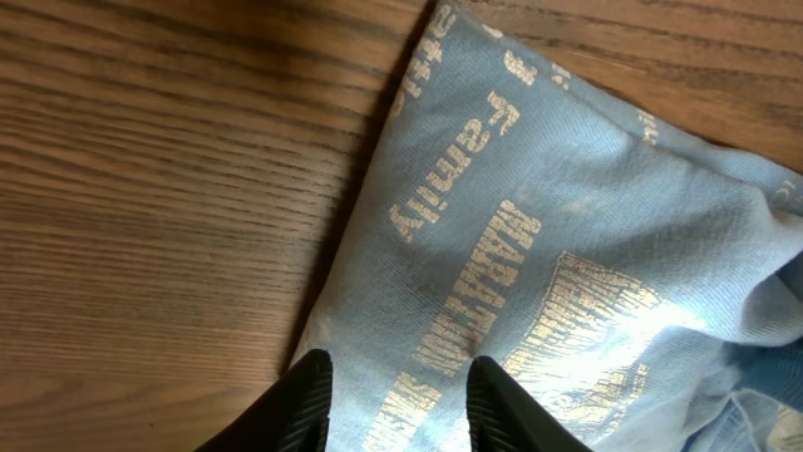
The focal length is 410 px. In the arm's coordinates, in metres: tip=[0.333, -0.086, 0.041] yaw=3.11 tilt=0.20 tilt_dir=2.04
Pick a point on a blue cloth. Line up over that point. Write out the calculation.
Blue cloth: pixel (572, 244)
Spot straight below the gripper: (392, 301)
Error right in the picture ≈ 0.051 m
Error up in the picture ≈ 0.014 m
Picture right, in the arm's axes = (cos(yaw), sin(yaw)) = (cos(3.11), sin(3.11)) = (-1.000, 0.032)
Picture up, in the arm's axes = (-sin(yaw), cos(yaw)) = (-0.032, -1.000)
Move = error right * picture right + error up * picture up = 0.051 * (-1.000, 0.032) + 0.014 * (-0.032, -1.000) = (-0.051, -0.012) m
Target = tip + move = (0.333, -0.086) + (-0.051, -0.012) = (0.282, -0.098) m
Distance to move = sqrt((-0.051)^2 + (-0.012)^2) = 0.052 m
Lined up before the move (within 0.02 m)? 0.052 >= 0.02, so no
